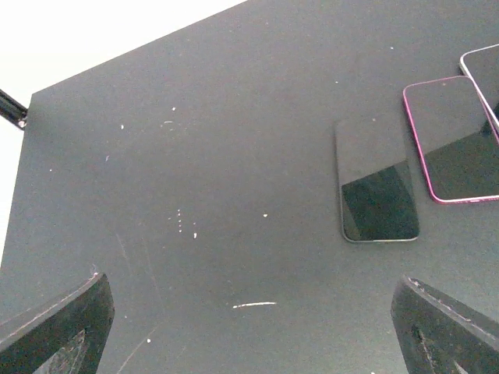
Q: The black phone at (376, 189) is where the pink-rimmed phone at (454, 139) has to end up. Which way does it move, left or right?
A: Left
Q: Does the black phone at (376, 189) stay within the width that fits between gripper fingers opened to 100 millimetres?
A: Yes
